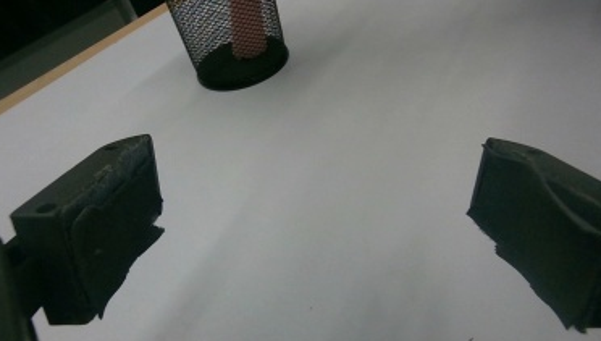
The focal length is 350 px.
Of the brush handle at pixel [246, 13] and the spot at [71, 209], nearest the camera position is the spot at [71, 209].
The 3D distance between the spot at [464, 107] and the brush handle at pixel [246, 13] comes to 171 mm.
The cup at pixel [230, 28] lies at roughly 269 mm from the camera.
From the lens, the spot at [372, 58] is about 278 mm away.
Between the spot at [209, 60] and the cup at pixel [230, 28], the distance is 33 mm.
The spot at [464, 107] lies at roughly 217 mm from the camera.
